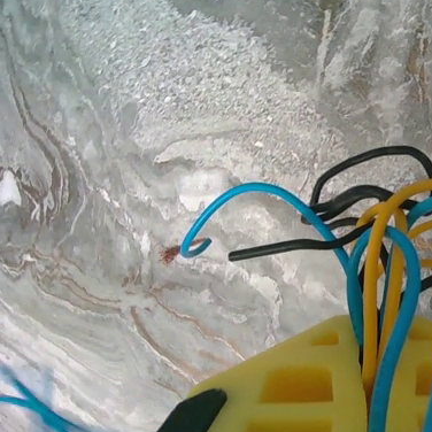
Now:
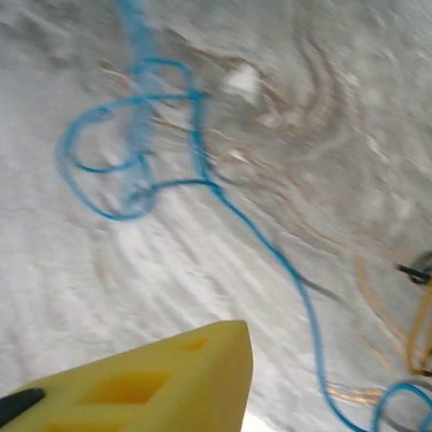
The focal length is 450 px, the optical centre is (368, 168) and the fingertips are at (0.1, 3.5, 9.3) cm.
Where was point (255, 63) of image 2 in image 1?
[9, 166]
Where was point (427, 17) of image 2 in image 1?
[97, 46]
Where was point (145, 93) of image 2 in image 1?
out of view
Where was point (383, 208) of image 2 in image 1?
[131, 251]
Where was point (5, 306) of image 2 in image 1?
out of view
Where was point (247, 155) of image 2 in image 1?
[34, 254]
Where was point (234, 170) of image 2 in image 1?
[32, 272]
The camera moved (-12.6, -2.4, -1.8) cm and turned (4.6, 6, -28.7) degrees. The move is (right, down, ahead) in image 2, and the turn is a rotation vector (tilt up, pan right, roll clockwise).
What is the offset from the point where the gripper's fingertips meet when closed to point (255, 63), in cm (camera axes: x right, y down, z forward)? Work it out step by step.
In image 1: (9, 166)
Lens distortion: small
With the camera's turn undone = (9, 166) rotated by (-4.6, -6, 28.7) degrees = (-26, 4)
Shift in x = -26 - 255 = -281 px
Pixels from centre = -26 - 368 = -394 px
Depth = (focal length * move right - pixels from centre * move ahead) / shift = (450 * (-12.6) - (-394) * (-1.8)) / (-281) = (-5670 - 709.2) / (-281) = -6379.2 / (-281) = 22.7 cm
Right of the camera = (x - centre x) * depth / focal length = (255 - 368) * 22.7 / 450 = -5.7 cm
Down from the camera = (y - centre y) * depth / focal length = (63 - 168) * 22.7 / 450 = -5.3 cm
Offset = (right, down, depth) - fingertips = (-5.7, -5.3, 22.7) - (0.1, 3.5, 9.3) = (-5.8, -8.8, 13.4) cm
Between the fingers? no
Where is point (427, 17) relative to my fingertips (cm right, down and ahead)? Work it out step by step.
In image 1: (97, 46)
Lens distortion: small
With the camera's turn undone = (97, 46) rotated by (-4.6, -6, 28.7) degrees = (129, -53)
Shift in x = 129 - 427 = -298 px
Pixels from centre = 129 - 368 = -239 px
Depth = (focal length * move right - pixels from centre * move ahead) / shift = (450 * (-12.6) - (-239) * (-1.8)) / (-298) = (-5670 - 430.2) / (-298) = -6100.2 / (-298) = 20.5 cm
Right of the camera = (x - centre x) * depth / focal length = (427 - 368) * 20.5 / 450 = 2.7 cm
Down from the camera = (y - centre y) * depth / focal length = (17 - 168) * 20.5 / 450 = -6.9 cm
Offset = (right, down, depth) - fingertips = (2.7, -6.9, 20.5) - (0.1, 3.5, 9.3) = (2.6, -10.4, 11.2) cm
Between the fingers? no
